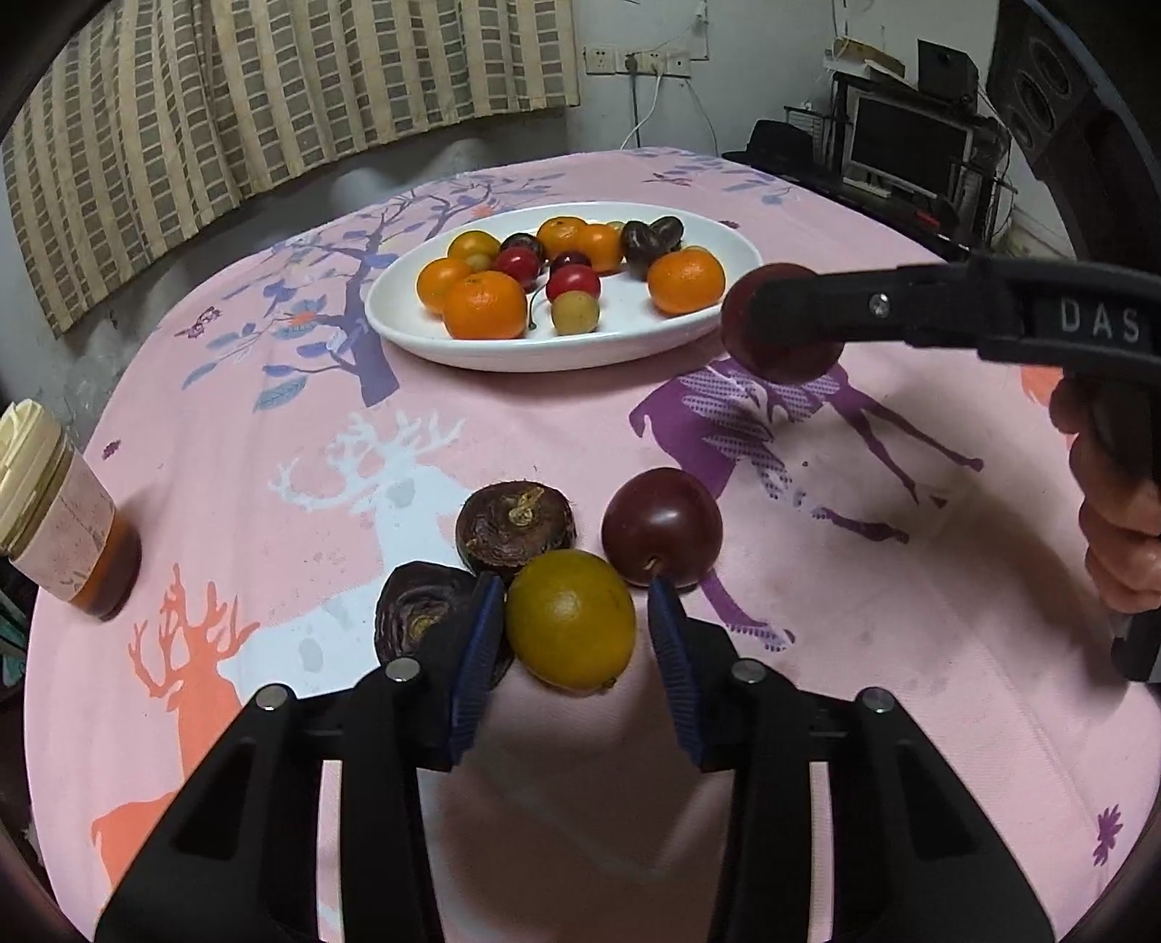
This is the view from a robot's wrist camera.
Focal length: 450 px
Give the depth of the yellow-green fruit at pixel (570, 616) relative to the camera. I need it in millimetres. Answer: 108 millimetres
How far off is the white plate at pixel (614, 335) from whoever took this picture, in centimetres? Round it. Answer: 18 centimetres
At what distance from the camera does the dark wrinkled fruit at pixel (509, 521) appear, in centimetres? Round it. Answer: 14 centimetres
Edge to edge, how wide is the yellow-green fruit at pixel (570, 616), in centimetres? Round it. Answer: 3 centimetres
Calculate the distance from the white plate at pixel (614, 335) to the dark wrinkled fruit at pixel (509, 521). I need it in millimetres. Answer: 88 millimetres
